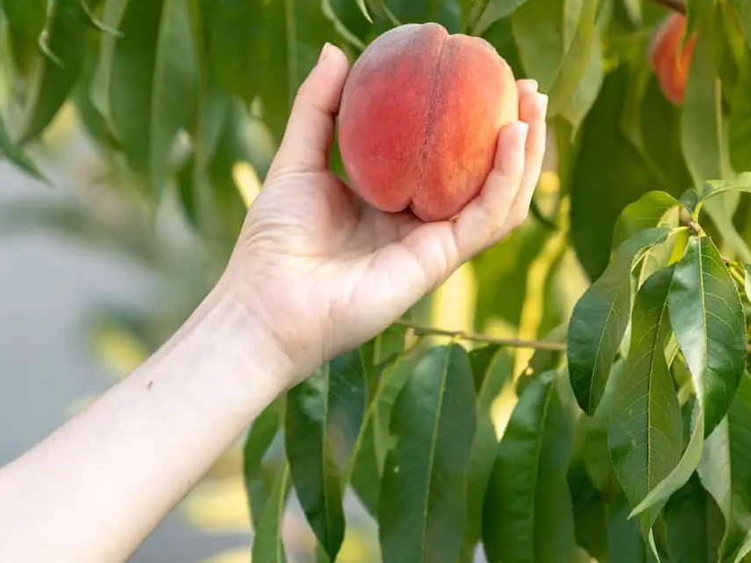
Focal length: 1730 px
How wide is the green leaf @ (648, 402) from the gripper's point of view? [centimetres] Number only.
2.6
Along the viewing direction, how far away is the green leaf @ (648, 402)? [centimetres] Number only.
70.0
